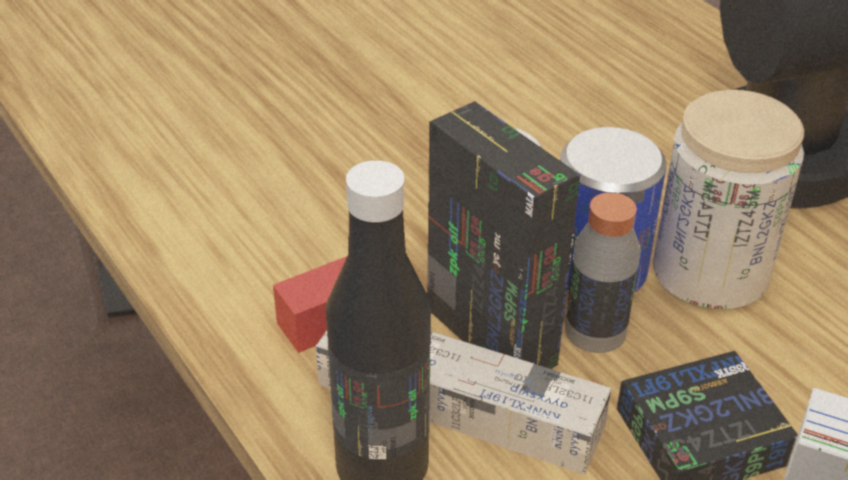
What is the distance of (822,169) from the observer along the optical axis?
0.952 metres

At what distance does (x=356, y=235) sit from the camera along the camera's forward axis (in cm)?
63.2

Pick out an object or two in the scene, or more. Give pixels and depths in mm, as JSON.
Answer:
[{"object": "bottle", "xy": [379, 338], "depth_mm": 657}]

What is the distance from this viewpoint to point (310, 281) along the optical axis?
84.4 cm

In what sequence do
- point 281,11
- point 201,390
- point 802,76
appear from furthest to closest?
1. point 281,11
2. point 802,76
3. point 201,390

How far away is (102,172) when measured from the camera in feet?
3.278

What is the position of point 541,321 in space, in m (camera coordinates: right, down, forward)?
(0.077, 0.054, 0.790)

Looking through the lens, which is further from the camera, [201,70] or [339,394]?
[201,70]

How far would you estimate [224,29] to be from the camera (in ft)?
3.849

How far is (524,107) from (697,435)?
0.412m

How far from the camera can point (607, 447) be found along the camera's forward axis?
0.782 meters

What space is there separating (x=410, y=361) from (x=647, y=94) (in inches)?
20.02

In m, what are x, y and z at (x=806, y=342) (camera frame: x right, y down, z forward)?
(0.273, 0.073, 0.855)

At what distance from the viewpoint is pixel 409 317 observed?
66.0cm

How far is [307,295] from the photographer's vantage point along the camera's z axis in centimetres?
83.3

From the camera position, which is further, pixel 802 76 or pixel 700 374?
pixel 802 76

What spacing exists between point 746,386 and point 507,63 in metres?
0.455

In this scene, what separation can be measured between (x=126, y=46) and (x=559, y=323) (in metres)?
0.563
